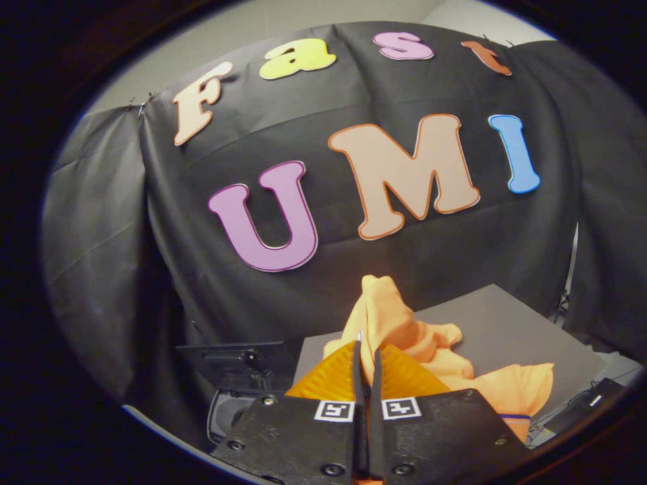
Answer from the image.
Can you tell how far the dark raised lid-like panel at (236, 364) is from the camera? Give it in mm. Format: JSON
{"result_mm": 387}
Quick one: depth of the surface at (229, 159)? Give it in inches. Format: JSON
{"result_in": 19.8}
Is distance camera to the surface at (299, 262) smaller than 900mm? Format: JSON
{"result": true}
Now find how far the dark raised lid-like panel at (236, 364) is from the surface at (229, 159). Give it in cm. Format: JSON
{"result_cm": 55.2}
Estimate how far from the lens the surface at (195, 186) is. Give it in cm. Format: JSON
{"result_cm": 55.0}
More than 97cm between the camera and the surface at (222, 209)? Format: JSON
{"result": false}
